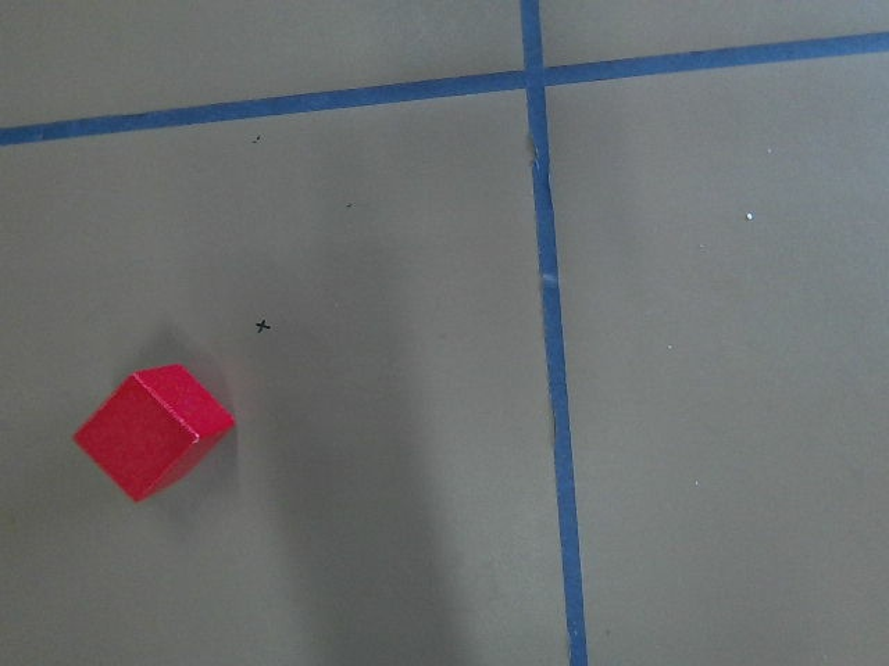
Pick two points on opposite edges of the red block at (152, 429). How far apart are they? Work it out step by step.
Real size ≈ 6.6 cm
Edges: (109, 473), (199, 383)
Size in the image = √((199 - 109)² + (473 - 383)²) = 127 px
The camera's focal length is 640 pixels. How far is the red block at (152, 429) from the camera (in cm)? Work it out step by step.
Distance from the camera = focal length × real size / size in the image = 640 × 6.6 / 127 = 33.3 cm
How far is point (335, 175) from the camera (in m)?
0.364
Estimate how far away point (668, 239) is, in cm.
35.5
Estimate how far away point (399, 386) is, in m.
0.367
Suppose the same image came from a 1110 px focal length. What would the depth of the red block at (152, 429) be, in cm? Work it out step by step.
Distance from the camera = focal length × real size / size in the image = 1110 × 6.6 / 127 = 57.7 cm
